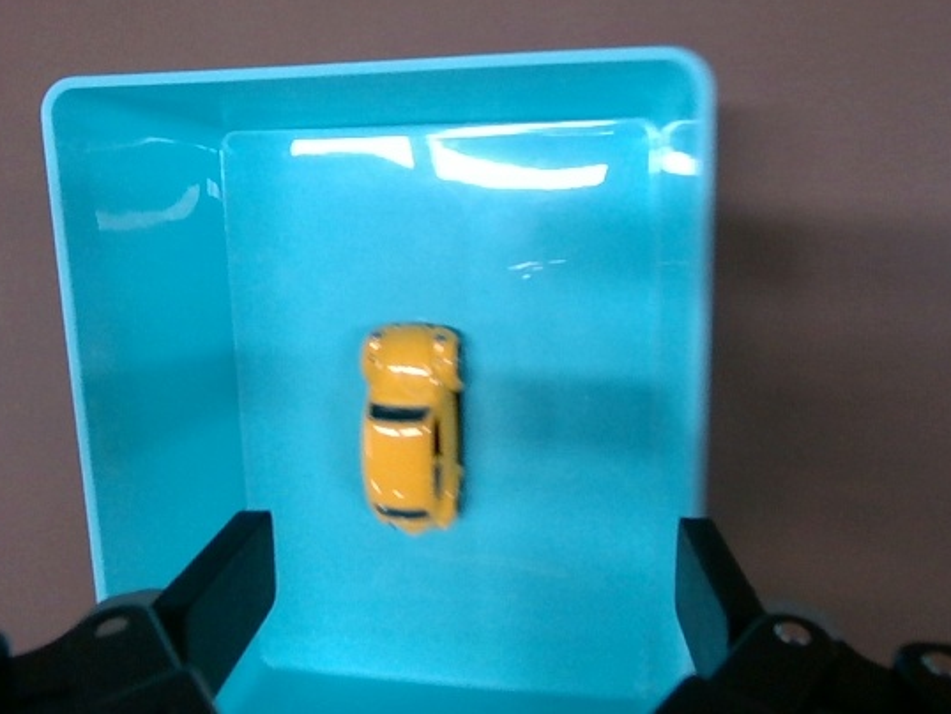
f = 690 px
Is the turquoise bin located at (253, 218) positioned on the right or on the left of the yellow beetle car located at (410, 361), as seen in the image? Answer: left
Is the turquoise bin located at (253, 218) located up or down from the yellow beetle car located at (410, 361), as seen in the picture? Answer: up
Is the yellow beetle car located at (410, 361) skinnier than 2 cm? Reply YES or NO. Answer: NO
